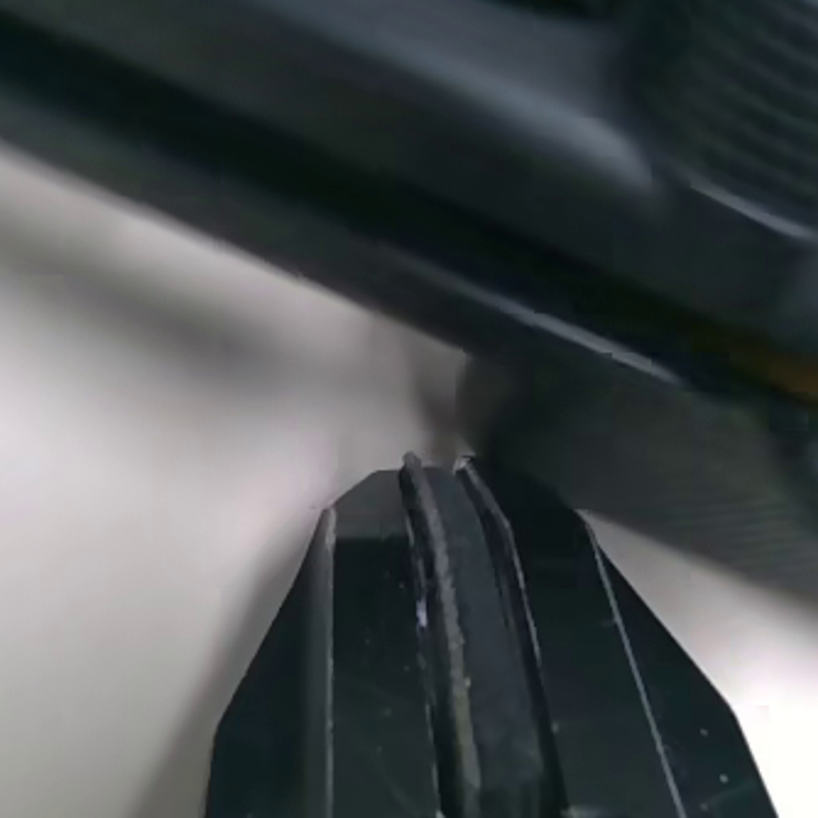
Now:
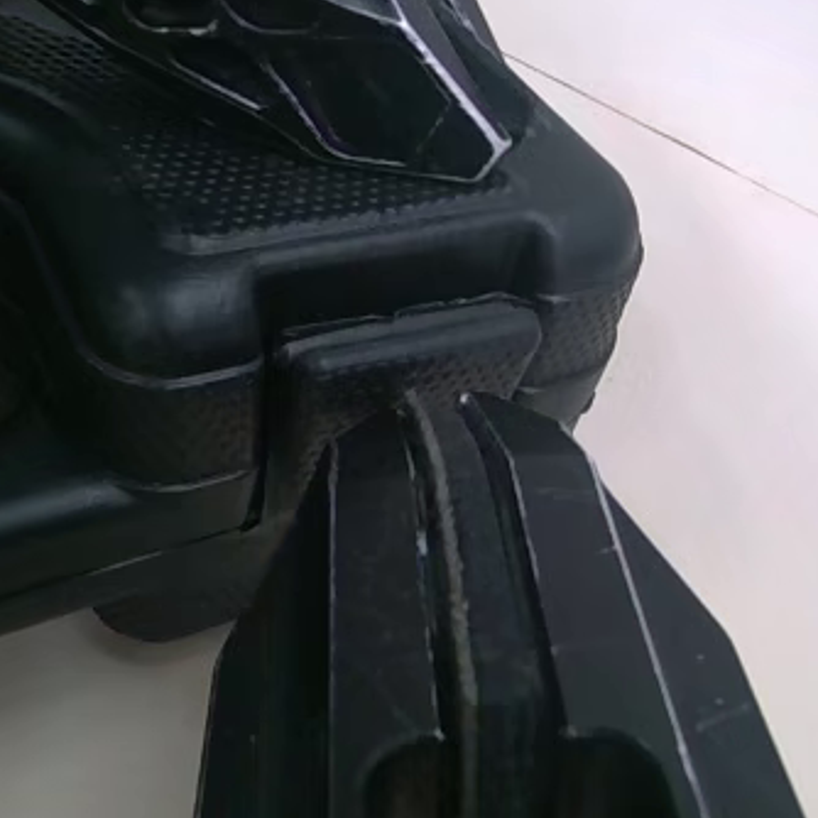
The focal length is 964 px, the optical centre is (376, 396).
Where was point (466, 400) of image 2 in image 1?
on the gripper
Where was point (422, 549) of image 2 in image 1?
on the gripper
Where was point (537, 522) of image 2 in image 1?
on the gripper
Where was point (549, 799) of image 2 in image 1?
on the gripper
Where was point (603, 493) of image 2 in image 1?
on the gripper
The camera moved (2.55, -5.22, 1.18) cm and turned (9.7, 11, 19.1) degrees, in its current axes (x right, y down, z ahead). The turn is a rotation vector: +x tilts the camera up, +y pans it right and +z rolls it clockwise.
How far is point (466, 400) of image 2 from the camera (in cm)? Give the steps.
Same point in image 1: it moves with the camera, so can't triangulate
Estimated depth ≈ 7.9 cm
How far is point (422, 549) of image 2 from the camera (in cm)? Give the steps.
Same point in image 1: it moves with the camera, so can't triangulate
Estimated depth ≈ 6.7 cm
